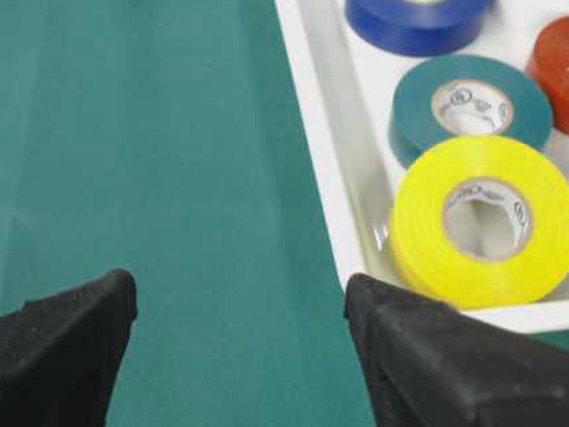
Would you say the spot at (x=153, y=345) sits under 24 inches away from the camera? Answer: yes
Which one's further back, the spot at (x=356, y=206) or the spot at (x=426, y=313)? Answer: spot at (x=356, y=206)
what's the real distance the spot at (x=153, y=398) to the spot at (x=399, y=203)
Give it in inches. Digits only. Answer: 4.8
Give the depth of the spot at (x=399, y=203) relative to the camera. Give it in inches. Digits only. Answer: 13.8
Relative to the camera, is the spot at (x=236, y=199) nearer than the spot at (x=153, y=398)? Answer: no
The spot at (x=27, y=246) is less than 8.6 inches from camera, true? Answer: no
